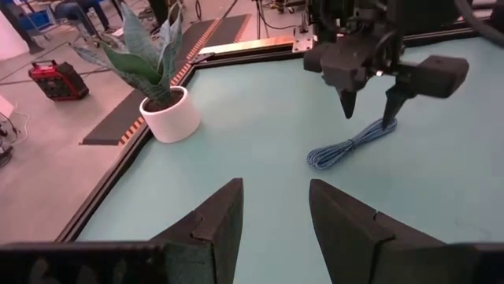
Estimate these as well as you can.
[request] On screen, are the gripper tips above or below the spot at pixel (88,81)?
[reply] Below.
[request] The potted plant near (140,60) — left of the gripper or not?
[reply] Yes.
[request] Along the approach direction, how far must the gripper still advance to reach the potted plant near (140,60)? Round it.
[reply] 13 in.
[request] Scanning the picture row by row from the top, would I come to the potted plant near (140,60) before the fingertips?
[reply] Yes.
